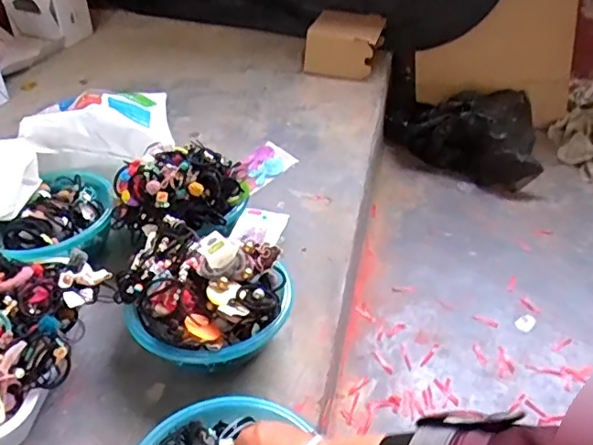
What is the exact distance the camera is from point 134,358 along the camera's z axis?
77.8 centimetres

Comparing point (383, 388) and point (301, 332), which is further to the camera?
point (383, 388)

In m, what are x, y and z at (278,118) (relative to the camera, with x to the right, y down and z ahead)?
(-0.043, -0.248, 1.327)

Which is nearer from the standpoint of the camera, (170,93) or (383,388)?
(383,388)

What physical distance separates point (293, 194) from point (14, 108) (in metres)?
0.727

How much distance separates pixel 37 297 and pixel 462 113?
1135 mm

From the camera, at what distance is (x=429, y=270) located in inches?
47.13

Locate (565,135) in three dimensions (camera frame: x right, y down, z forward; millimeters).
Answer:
(799, -257, 1655)

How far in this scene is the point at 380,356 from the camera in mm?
1015

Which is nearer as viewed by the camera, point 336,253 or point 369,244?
point 336,253

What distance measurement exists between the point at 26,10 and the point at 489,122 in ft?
4.559

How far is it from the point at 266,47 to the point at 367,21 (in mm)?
314

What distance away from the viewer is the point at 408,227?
1.326 meters

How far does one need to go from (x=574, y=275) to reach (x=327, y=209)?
0.566 m

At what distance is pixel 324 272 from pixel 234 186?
20.5 cm

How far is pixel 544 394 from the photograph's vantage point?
38.67 inches

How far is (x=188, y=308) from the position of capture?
0.729 metres

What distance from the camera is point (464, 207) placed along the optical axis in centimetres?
138.5

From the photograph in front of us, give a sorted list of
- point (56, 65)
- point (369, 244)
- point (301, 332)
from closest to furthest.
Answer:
point (301, 332) → point (369, 244) → point (56, 65)

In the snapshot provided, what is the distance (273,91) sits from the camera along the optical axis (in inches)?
59.36

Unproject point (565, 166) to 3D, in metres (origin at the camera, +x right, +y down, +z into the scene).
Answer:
(0.712, -0.149, 1.475)

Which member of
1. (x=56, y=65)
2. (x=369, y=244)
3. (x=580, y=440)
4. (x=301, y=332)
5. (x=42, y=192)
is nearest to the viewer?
(x=301, y=332)

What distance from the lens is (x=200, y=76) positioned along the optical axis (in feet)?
5.006
